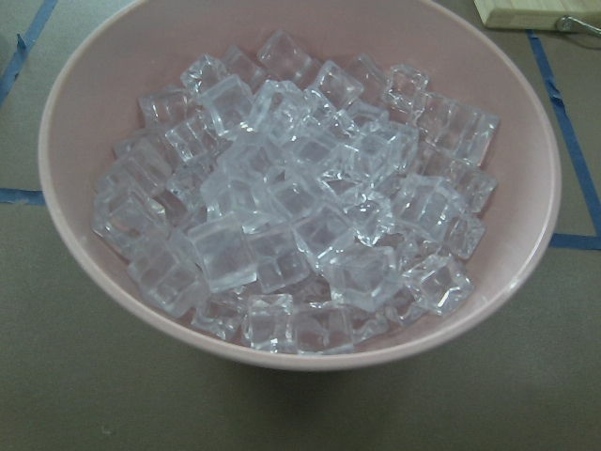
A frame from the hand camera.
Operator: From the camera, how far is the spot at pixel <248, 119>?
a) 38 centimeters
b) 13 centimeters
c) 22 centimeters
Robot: c
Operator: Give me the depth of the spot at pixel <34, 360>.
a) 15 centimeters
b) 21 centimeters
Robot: b
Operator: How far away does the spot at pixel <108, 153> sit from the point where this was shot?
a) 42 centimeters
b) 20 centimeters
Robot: b
